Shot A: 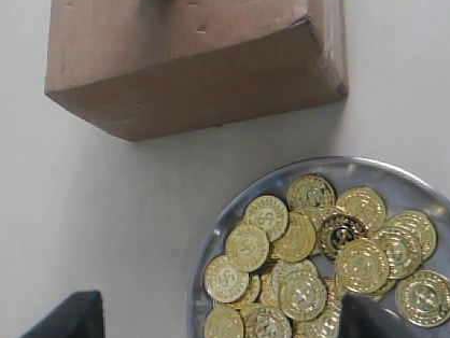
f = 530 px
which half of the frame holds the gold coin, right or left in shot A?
right
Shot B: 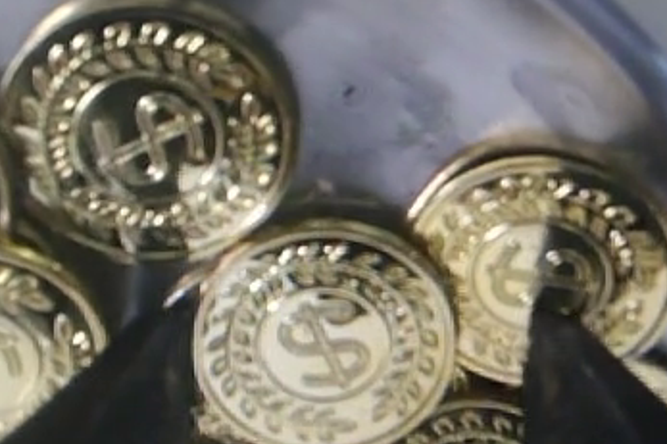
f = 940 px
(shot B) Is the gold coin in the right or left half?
left
